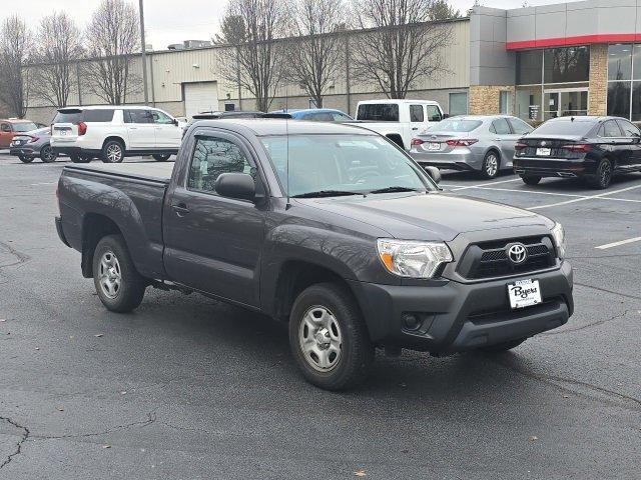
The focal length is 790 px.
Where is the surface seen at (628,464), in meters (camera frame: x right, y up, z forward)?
(1.63, -1.19, 4.18)

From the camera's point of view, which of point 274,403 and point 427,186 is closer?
point 274,403

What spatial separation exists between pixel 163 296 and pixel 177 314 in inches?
30.9

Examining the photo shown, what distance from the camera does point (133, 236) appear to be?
22.6ft

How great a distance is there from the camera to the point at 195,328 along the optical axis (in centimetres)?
686

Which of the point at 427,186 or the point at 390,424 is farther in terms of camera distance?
the point at 427,186

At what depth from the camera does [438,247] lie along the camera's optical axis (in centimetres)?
477

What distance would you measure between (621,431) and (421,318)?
4.35ft

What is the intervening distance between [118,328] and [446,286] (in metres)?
3.33

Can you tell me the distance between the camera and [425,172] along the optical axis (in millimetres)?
6742

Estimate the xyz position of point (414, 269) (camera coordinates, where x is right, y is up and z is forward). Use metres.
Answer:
(0.57, -0.18, 4.78)

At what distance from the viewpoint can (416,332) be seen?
15.7 feet

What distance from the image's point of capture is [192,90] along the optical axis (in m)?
52.9

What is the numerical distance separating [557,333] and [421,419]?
228 cm

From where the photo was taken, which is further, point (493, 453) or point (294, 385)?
point (294, 385)

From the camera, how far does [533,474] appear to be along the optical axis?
407 centimetres

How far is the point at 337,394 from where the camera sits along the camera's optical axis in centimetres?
521

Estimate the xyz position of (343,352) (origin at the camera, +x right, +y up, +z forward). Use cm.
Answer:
(14, -72, 507)

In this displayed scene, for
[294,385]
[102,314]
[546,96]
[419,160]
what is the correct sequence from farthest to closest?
1. [546,96]
2. [419,160]
3. [102,314]
4. [294,385]

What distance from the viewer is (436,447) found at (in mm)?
4402

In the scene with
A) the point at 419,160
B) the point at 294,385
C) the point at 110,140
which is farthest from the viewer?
the point at 110,140

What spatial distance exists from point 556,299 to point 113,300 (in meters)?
4.05

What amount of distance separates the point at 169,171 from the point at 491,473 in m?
4.42
